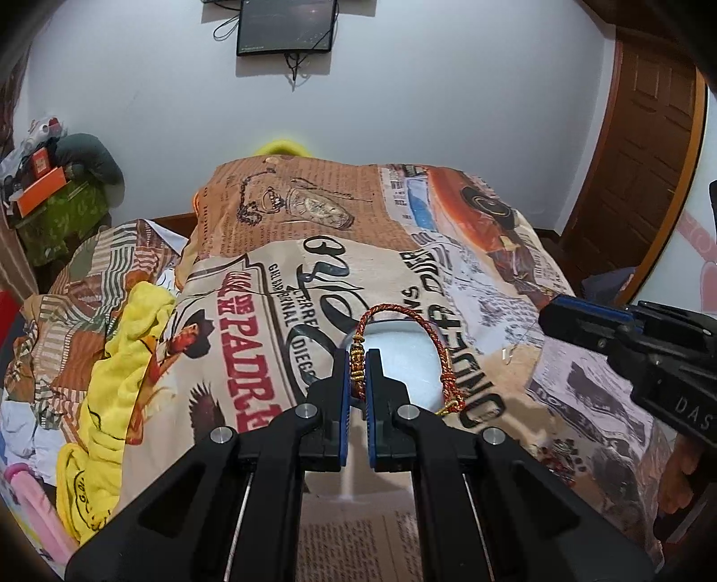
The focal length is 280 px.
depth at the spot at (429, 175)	0.671 m
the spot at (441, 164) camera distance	1.361 m
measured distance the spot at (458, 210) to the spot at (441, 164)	0.919 m
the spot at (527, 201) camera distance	1.631 m
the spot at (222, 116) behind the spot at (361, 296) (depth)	0.670 m
